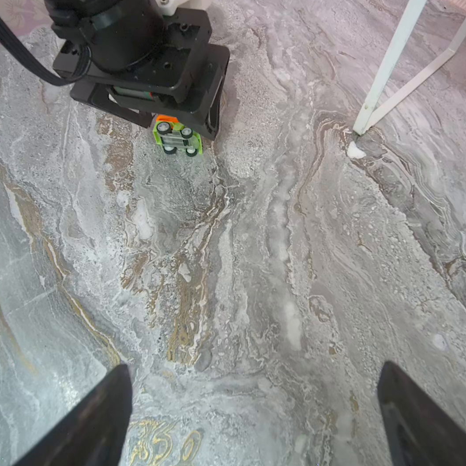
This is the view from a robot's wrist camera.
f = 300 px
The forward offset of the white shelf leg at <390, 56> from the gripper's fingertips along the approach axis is 0.21 m.
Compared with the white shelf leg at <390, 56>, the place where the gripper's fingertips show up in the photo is lower.
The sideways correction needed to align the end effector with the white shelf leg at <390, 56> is 0.11 m right.
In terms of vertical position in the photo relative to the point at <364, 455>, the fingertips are further up.
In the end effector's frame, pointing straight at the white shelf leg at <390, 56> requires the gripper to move up.
